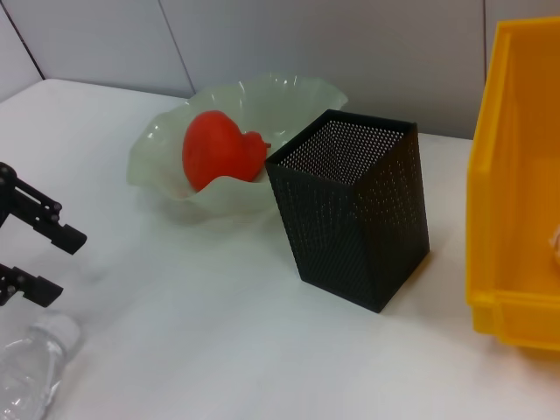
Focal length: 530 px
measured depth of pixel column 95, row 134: 28 inches
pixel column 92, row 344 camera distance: 16 inches
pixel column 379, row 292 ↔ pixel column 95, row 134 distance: 20 inches
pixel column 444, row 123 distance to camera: 21 inches
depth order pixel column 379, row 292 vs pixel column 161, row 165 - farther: pixel column 161, row 165
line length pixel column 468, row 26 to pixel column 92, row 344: 16 inches
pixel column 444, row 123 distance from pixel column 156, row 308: 13 inches
